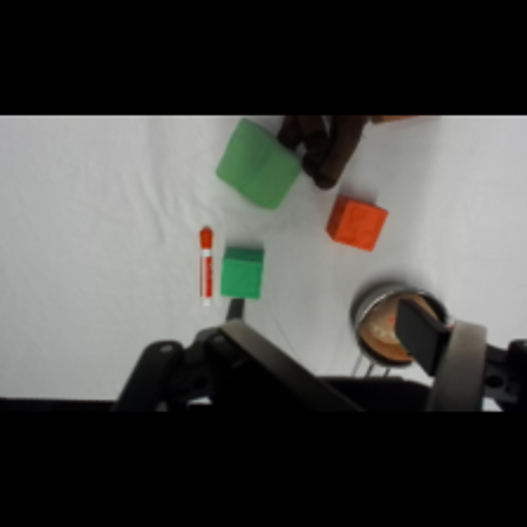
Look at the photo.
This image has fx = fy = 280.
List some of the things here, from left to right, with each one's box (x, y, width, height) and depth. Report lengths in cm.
1. red marker: [200, 228, 14, 78]; 41.1 cm
2. green block: [216, 120, 85, 89]; 34.6 cm
3. green block: [221, 249, 43, 50]; 39.1 cm
4. dark brown plush toy: [278, 115, 94, 76]; 34.5 cm
5. orange block: [327, 195, 61, 57]; 36.5 cm
6. metal pot: [351, 285, 98, 84]; 41.6 cm

